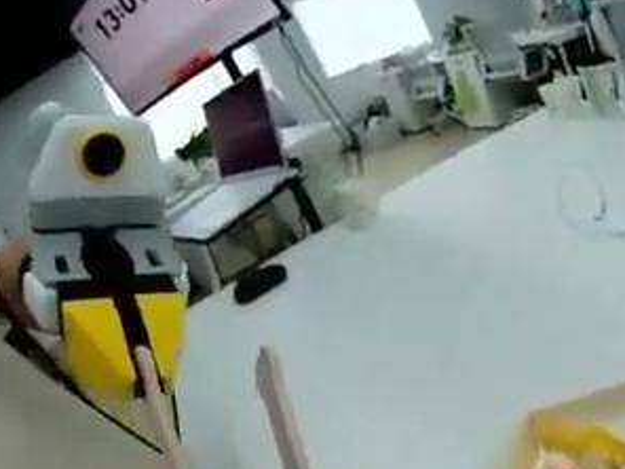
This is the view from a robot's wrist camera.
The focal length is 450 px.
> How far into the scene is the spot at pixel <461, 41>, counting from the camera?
141.8 in
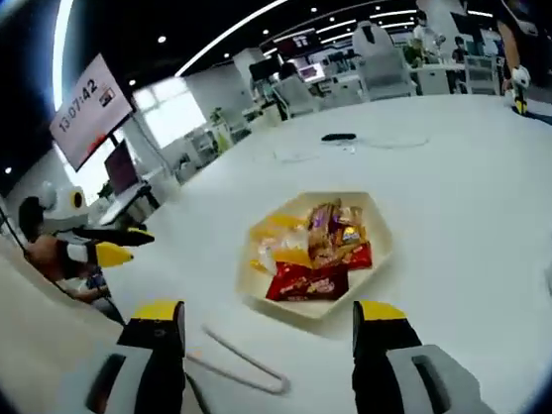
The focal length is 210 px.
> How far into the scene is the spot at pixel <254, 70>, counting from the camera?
132.6 in
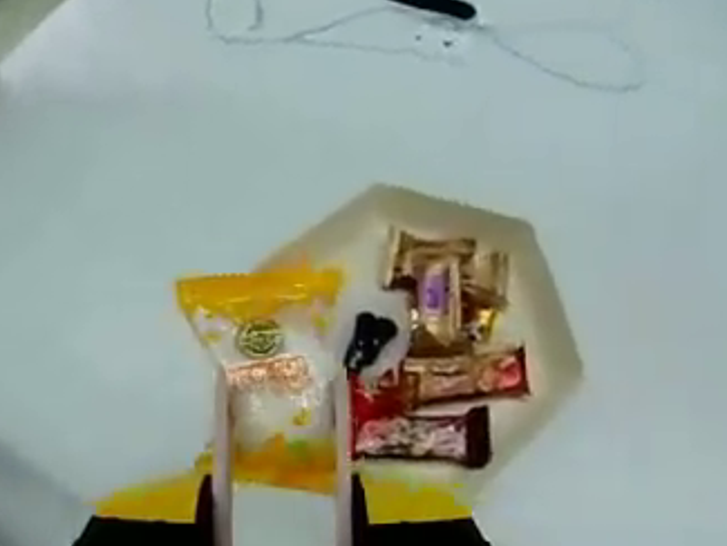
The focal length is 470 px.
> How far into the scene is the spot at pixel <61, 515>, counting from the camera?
9.8 in
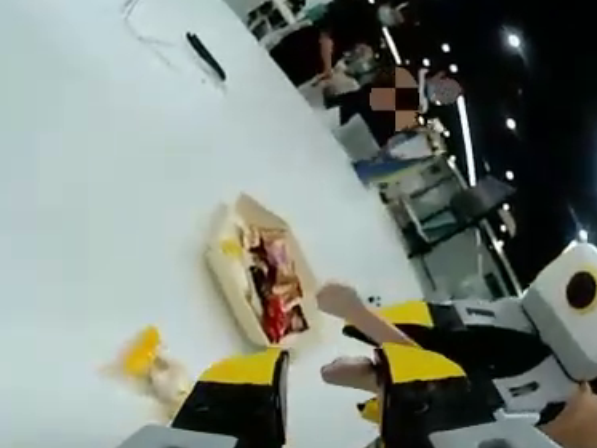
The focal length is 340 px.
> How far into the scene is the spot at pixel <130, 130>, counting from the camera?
12.6 in
